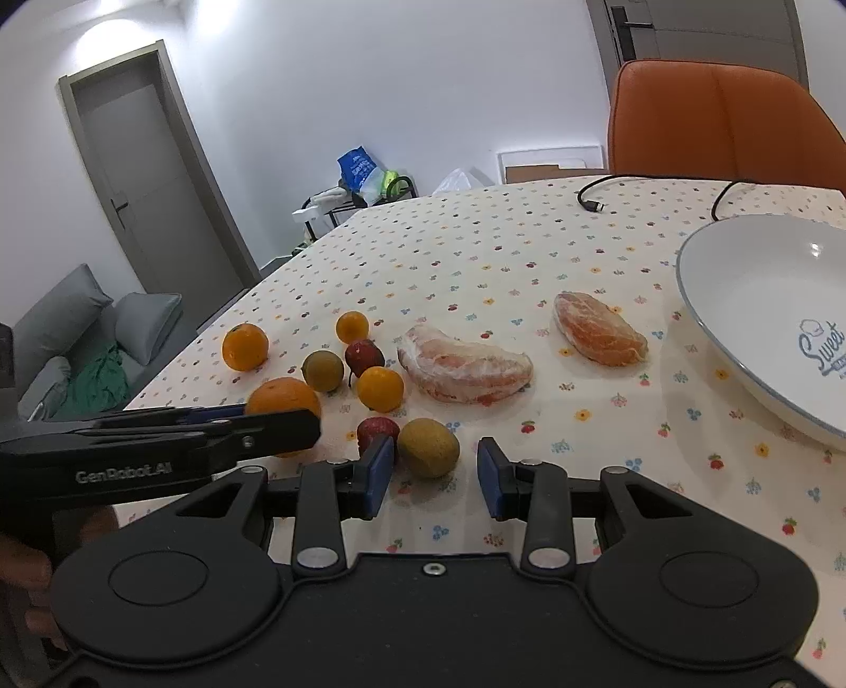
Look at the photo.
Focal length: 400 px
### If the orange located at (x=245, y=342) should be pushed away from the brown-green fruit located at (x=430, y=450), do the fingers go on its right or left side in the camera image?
right

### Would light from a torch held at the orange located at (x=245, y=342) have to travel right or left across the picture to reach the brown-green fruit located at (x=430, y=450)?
right

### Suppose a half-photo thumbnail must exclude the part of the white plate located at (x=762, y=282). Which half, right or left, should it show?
left

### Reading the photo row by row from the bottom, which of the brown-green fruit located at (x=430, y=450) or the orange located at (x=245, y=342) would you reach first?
the brown-green fruit

